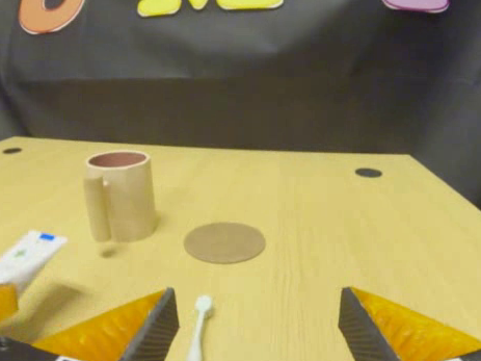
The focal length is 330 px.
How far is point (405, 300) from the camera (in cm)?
24.9
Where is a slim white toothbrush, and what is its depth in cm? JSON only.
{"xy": [193, 355], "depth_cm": 17.9}
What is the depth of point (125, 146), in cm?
79.1
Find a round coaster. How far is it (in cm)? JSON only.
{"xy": [221, 242], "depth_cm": 35.5}
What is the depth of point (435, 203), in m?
0.46
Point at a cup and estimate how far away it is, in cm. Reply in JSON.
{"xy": [119, 188], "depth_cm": 32.7}
